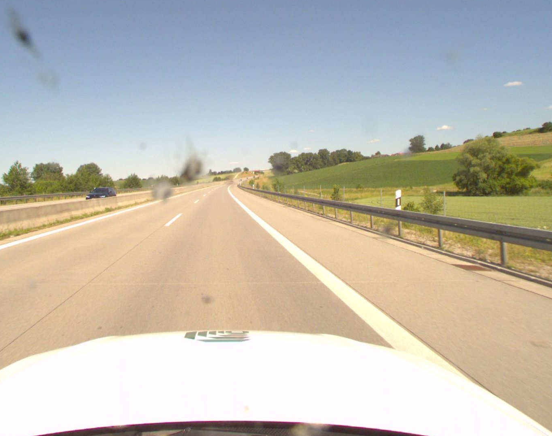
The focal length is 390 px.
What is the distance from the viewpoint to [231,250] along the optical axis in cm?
907

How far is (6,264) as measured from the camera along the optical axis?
7.12 m

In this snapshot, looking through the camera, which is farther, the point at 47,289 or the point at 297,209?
the point at 297,209

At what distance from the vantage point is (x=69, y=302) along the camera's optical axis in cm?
488

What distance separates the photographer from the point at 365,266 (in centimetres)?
760

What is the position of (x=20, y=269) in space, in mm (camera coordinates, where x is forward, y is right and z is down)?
(6637, -4663, 953)

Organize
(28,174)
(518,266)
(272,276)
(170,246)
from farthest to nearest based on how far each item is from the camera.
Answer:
1. (28,174)
2. (170,246)
3. (518,266)
4. (272,276)

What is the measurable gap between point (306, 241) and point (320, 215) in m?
8.93

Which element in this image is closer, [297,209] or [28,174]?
[297,209]

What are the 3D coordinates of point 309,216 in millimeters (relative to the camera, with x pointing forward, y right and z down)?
(18343, 1380, -106)

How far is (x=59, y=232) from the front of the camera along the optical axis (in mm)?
11971

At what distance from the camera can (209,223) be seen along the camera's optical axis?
15.3 metres

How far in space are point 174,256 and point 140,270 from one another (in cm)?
142

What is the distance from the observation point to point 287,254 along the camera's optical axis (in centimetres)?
865

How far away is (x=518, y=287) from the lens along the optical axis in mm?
6356

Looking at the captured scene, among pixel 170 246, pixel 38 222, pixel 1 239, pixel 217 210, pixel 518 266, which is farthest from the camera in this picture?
pixel 217 210

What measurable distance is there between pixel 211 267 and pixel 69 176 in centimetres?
6419

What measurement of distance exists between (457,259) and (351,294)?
3.98 meters

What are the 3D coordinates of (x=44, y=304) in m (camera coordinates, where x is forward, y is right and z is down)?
(4.80, -3.00, 1.11)

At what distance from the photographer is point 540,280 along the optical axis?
6.79 meters

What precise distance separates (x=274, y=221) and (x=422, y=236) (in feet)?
19.9

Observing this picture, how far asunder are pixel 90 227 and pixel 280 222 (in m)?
7.16

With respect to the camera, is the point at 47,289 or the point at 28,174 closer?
the point at 47,289
